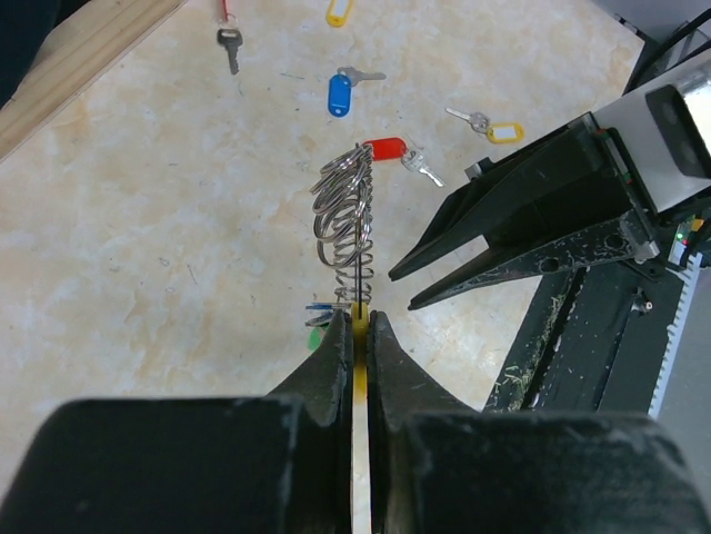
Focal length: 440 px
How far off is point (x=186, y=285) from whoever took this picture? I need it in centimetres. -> About 37 cm.
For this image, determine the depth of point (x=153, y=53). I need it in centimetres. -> It's roughly 41 cm from the lens.
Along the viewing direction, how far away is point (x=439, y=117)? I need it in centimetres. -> The depth is 47 cm.
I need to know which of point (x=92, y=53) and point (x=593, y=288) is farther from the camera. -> I think point (x=593, y=288).
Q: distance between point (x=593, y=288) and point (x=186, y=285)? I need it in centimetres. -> approx 41 cm
